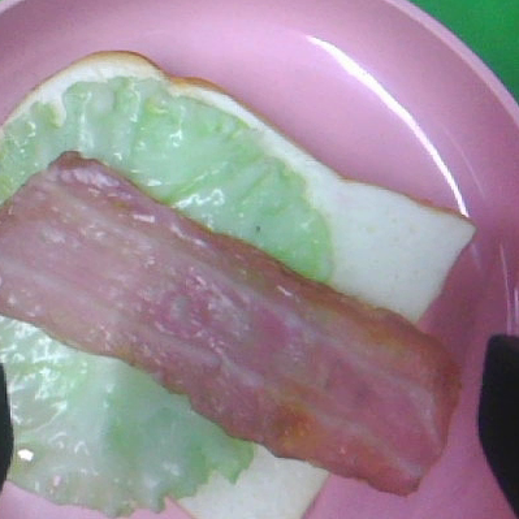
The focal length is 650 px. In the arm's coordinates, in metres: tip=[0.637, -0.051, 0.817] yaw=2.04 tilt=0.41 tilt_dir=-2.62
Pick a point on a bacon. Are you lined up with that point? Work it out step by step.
Bacon: at (312, 372)
Spot straight below the gripper: (233, 351)
Gap right in the image ≈ 0.021 m
Gap up in the image ≈ -0.006 m
Image right, in the arm's axes = (cos(yaw), sin(yaw)) = (cos(2.04), sin(2.04)) = (-0.452, 0.892)
Image up, in the arm's axes = (-sin(yaw), cos(yaw)) = (-0.892, -0.452)
Move = gap right · image right + gap up · image up = 0.021 · (-0.452, 0.892) + (-0.006) · (-0.892, -0.452) = (-0.004, 0.021) m
Target = tip + move = (0.637, -0.051) + (-0.004, 0.021) = (0.633, -0.030) m
Distance to move = √((-0.004)² + 0.021²) = 0.021 m
Lined up (within 0.02 m)? 0.021 ≥ 0.02, so no
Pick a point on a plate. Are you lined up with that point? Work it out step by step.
Plate: at (332, 56)
Spot straight below the gripper: (233, 351)
Gap right in the image ≈ 0.030 m
Gap up in the image ≈ 0.087 m
Image right, in the arm's axes = (cos(yaw), sin(yaw)) = (cos(2.04), sin(2.04)) = (-0.452, 0.892)
Image up, in the arm's axes = (-sin(yaw), cos(yaw)) = (-0.892, -0.452)
Move = gap right · image right + gap up · image up = 0.030 · (-0.452, 0.892) + 0.087 · (-0.892, -0.452) = (-0.091, -0.013) m
Target = tip + move = (0.637, -0.051) + (-0.091, -0.013) = (0.546, -0.064) m
Distance to move = √((-0.091)² + (-0.013)²) = 0.092 m
Lined up (within 0.02 m)? 0.092 ≥ 0.02, so no
